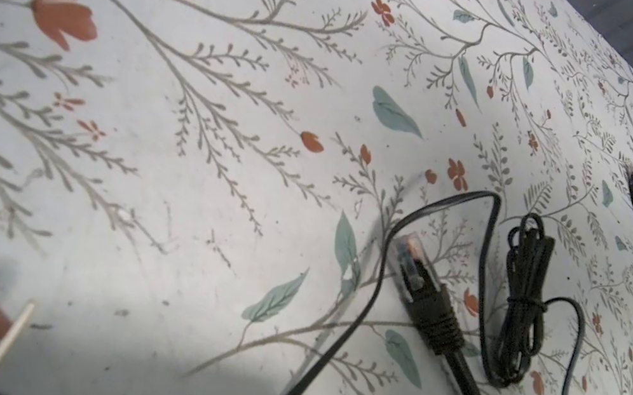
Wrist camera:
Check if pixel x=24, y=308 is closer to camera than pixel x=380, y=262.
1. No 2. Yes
2
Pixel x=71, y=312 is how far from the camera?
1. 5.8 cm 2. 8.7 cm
2
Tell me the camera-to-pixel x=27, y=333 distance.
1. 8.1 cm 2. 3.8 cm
1
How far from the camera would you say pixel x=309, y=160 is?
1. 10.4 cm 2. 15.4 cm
2
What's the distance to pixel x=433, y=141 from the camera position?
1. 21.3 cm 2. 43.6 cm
1
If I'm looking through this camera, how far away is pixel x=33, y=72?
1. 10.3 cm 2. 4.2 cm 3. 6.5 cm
1
